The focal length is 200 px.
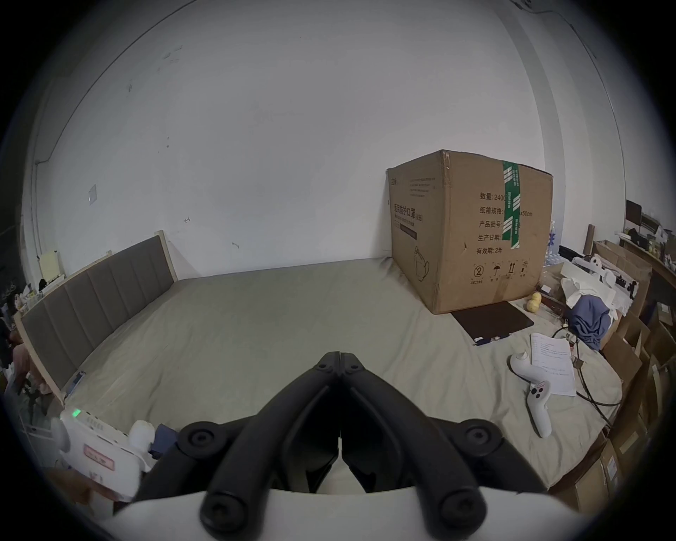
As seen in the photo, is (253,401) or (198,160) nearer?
(253,401)

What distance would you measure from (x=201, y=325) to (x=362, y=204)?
0.967 m

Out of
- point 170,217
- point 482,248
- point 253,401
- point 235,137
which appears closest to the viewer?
point 253,401

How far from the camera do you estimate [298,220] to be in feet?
3.544

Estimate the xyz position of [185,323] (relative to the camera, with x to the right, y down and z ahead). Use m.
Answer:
(-0.616, 0.214, 0.642)

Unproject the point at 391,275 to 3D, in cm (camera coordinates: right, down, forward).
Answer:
(24.7, 2.1, 90.2)

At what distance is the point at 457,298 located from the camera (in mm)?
574

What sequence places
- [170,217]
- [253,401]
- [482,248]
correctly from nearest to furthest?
[253,401] < [482,248] < [170,217]

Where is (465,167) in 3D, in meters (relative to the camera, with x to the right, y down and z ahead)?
(0.345, -0.279, 0.420)

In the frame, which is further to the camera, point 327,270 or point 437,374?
point 327,270

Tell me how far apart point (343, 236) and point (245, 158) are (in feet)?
2.382

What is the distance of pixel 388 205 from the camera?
1.059 meters

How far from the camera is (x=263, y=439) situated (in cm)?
4.5

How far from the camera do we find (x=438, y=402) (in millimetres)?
315

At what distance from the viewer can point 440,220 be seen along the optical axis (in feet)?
1.649

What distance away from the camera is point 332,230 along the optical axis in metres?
1.107

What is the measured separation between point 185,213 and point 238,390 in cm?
118.1

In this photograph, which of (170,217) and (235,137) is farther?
(170,217)

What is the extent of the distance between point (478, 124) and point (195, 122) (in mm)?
1759

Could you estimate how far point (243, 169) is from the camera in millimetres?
954

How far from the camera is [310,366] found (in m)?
0.455

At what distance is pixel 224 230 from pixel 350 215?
2.494 ft

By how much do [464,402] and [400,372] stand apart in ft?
0.532
